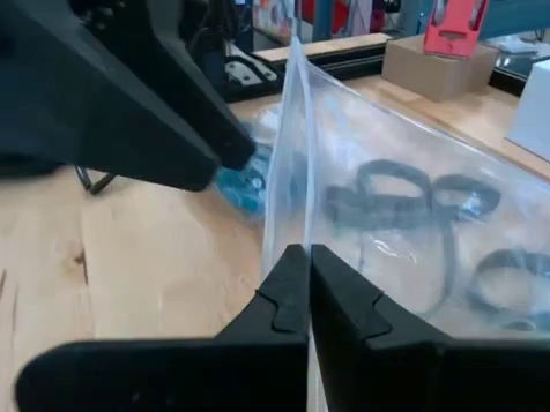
What's the camera-distance offset of the point at 513,70 beyond the point at 463,306? (in cm) Digits only.

26.9

Depth of the point at 379,313 from the viewer? (in cm) Digits only.

6.7

Range to the point at 89,210? (in cm) Digits only.

31.7

How far does the point at 357,69 lie from the point of view of this shot? (in cm) Digits only.

54.8

I need the depth offset of the point at 467,302 relative to the point at 311,248, please. (in cm) Digits only.

13.7

How far is the point at 311,248 located from the point at 463,306? (in cm) Digits only.

18.2

